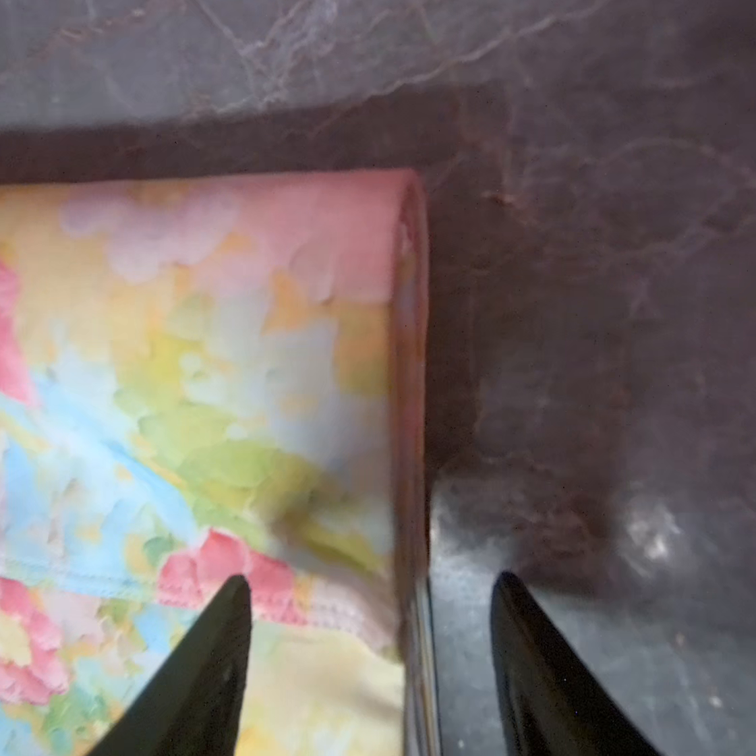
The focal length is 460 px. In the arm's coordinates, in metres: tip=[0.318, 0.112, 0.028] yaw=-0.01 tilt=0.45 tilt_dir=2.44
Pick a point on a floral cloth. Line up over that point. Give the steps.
Floral cloth: pixel (73, 402)
Where the gripper would land: (359, 604)
Error right in the image ~ -0.061 m
Error up in the image ~ 0.038 m
Image right, in the arm's axes = (cos(yaw), sin(yaw)) = (cos(-0.01), sin(-0.01)) = (1.000, -0.010)
Image up, in the arm's axes = (-sin(yaw), cos(yaw)) = (0.010, 1.000)
Move = error right * image right + error up * image up = -0.061 * (1.000, -0.010) + 0.038 * (0.010, 1.000) = (-0.061, 0.039) m
Target = tip + move = (0.318, 0.112) + (-0.061, 0.039) = (0.257, 0.151) m
Length of the move = sqrt((-0.061)**2 + 0.039**2) = 0.072 m
Lined up before moving (within 0.02 m)? 0.072 >= 0.02, so no
